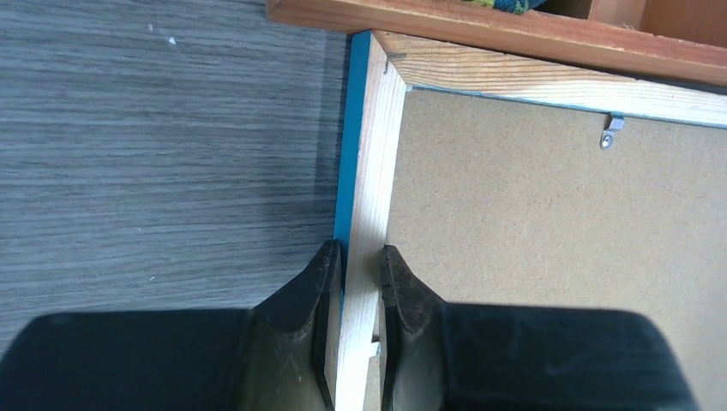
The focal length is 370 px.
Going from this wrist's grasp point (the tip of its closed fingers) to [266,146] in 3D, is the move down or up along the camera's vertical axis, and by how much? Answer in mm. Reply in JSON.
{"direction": "up", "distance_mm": 40}

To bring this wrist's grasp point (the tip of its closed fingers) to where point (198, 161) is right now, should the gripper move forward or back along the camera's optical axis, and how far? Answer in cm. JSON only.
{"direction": "back", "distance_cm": 2.1}

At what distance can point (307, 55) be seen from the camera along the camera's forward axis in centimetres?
13.0

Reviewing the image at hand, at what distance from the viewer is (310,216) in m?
0.148

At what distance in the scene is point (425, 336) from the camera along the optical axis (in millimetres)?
42

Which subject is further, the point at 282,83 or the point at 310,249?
the point at 310,249

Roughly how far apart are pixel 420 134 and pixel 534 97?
0.155 feet

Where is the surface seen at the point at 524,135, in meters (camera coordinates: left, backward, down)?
(-0.069, -0.159, -0.031)

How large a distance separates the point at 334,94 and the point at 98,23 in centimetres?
7.4

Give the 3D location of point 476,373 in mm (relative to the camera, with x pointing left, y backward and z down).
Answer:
(-10, -31, 14)

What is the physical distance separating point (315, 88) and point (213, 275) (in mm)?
80

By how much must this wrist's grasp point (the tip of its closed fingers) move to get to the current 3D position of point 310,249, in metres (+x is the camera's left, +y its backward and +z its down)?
(0.019, -0.003, -0.001)

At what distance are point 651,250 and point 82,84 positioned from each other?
0.915 feet

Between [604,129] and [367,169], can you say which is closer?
[367,169]

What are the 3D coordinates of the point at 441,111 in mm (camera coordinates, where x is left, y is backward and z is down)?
(-30, -144, -38)

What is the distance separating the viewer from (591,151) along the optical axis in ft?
0.572

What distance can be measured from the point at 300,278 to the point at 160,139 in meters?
0.068

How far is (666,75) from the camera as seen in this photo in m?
0.154

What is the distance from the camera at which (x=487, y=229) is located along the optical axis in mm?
169

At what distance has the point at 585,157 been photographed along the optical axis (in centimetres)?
17.4

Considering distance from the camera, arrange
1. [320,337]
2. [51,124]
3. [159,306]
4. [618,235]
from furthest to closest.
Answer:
[618,235], [159,306], [51,124], [320,337]

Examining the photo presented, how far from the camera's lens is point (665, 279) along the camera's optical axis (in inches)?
8.90

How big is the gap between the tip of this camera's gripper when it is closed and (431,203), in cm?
3.8

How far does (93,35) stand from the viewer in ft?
0.354

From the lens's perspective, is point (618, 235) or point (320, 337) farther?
point (618, 235)

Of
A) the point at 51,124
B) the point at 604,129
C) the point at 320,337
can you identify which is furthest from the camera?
the point at 604,129

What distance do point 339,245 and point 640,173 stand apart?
0.164 metres
